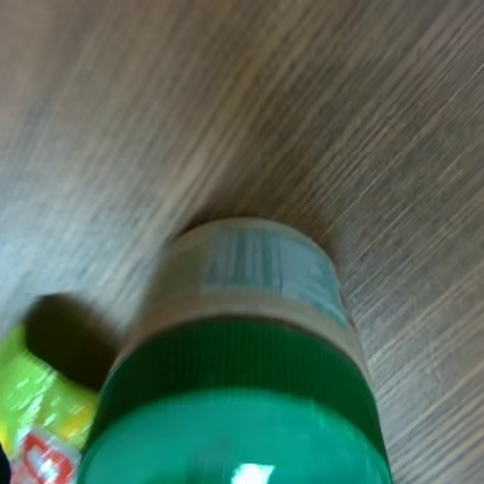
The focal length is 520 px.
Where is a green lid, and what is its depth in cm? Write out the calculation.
Location: (236, 480)
Opposite edges: (89, 444), (381, 444)
Span in the image = 381 - 89 = 292 px
True span ≈ 5.8 cm
Distance = focal length · true span / span in the image = 520 · 5.8 / 292 = 10.3 cm
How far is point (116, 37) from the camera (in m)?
0.141
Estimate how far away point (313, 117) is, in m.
0.151
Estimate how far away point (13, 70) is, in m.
0.145
